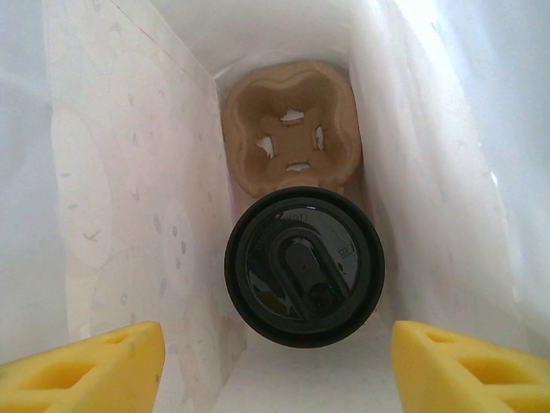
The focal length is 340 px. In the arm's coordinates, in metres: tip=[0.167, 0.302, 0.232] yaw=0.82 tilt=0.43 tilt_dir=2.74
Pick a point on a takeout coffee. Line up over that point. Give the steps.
Takeout coffee: at (304, 267)
Spot straight below the gripper: (301, 269)
Error right in the image ~ 0.001 m
Error up in the image ~ 0.001 m
Image right, in the arm's axes = (cos(yaw), sin(yaw)) = (cos(0.82), sin(0.82)) = (0.682, 0.731)
Image up, in the arm's axes = (-sin(yaw), cos(yaw)) = (-0.731, 0.682)
Move = error right * image right + error up * image up = 0.001 * (0.682, 0.731) + 0.001 * (-0.731, 0.682) = (0.000, 0.001) m
New position = tip + move = (0.167, 0.302) + (0.000, 0.001) = (0.167, 0.303) m
Length of the move = sqrt(0.000**2 + 0.001**2) = 0.001 m
Lined up before moving (within 0.02 m)? 0.001 < 0.02, so yes
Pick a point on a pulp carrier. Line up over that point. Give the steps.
Pulp carrier: at (292, 143)
Spot straight below the gripper: (301, 269)
Error right in the image ~ -0.016 m
Error up in the image ~ 0.083 m
Image right, in the arm's axes = (cos(yaw), sin(yaw)) = (cos(0.82), sin(0.82)) = (0.682, 0.731)
Image up, in the arm's axes = (-sin(yaw), cos(yaw)) = (-0.731, 0.682)
Move = error right * image right + error up * image up = -0.016 * (0.682, 0.731) + 0.083 * (-0.731, 0.682) = (-0.072, 0.045) m
New position = tip + move = (0.167, 0.302) + (-0.072, 0.045) = (0.095, 0.347) m
Length of the move = sqrt((-0.072)**2 + 0.045**2) = 0.085 m
Lined up before moving (within 0.02 m)? 0.085 >= 0.02, so no
